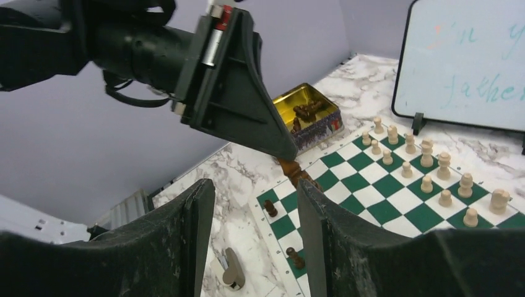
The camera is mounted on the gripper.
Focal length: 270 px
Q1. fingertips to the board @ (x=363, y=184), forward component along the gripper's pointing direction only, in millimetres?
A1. 169 millimetres from the fingertips.

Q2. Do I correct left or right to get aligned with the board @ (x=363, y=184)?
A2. Right, as far as I can tell.

